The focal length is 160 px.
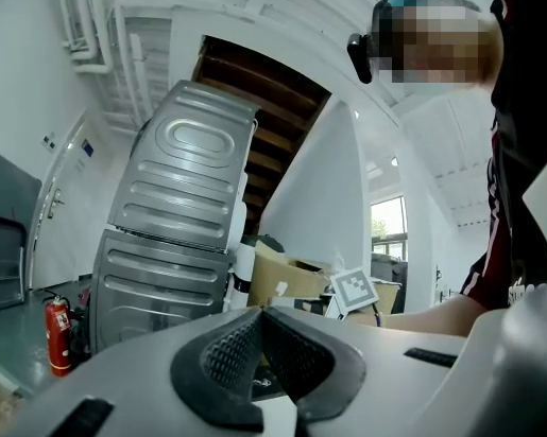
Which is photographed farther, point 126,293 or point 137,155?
point 137,155

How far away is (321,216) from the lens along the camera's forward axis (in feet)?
4.547

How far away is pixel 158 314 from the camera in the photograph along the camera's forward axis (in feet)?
1.424

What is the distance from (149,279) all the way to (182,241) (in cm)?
18.7

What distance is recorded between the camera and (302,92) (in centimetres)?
137.1

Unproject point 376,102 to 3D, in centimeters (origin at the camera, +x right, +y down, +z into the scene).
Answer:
(98.6, -110.3, 122.9)

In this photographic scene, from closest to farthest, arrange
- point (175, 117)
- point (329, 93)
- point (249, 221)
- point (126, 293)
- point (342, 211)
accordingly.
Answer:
point (126, 293)
point (175, 117)
point (342, 211)
point (329, 93)
point (249, 221)

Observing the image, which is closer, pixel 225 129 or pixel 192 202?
pixel 192 202

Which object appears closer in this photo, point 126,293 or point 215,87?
point 126,293

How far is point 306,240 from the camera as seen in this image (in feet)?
4.840

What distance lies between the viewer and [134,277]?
0.424 metres

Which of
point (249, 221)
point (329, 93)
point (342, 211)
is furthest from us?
point (249, 221)

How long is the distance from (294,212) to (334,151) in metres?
0.747

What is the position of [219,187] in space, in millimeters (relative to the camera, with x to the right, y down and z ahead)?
(-225, -134, 646)

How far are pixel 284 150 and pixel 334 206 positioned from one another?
885 mm

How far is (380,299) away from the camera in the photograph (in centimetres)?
56.6

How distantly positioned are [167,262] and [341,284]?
55.8 centimetres

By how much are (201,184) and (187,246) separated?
0.848 ft

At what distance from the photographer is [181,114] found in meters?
0.611

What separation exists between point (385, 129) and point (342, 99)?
61.7 cm

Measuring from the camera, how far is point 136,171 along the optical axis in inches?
19.26

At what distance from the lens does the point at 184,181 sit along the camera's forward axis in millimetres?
578

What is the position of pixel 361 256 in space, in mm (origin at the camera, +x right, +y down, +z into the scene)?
(559, 229, 941)
